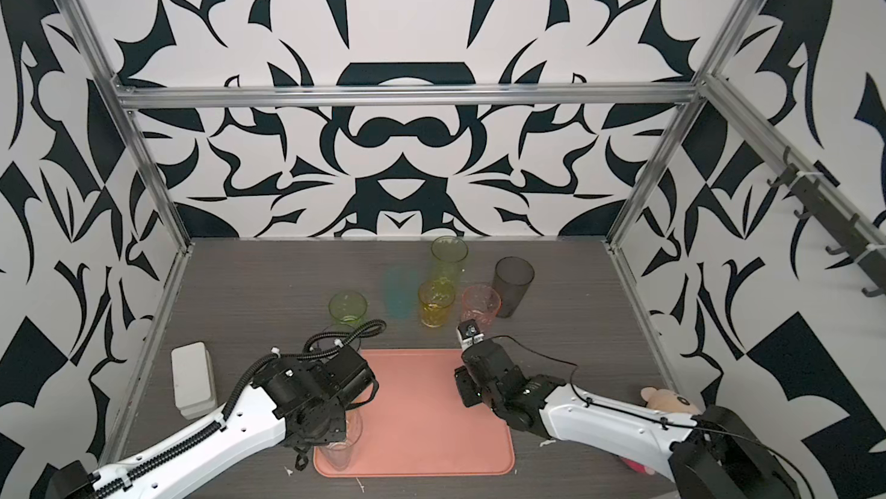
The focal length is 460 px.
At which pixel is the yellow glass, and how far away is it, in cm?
(440, 294), 105.2 cm
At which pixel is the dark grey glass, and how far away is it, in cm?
(514, 275), 99.2 cm
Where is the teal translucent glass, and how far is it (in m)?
(401, 280), 1.050 m
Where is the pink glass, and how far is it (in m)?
(483, 302), 1.050 m
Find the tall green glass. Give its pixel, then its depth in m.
(448, 252), 1.046 m
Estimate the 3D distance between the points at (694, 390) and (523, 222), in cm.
56.3
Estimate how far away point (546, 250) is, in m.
1.284
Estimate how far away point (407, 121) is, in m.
1.029
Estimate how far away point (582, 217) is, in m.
1.243
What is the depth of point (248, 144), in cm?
105.9
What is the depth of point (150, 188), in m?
1.108
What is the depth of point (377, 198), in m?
1.182
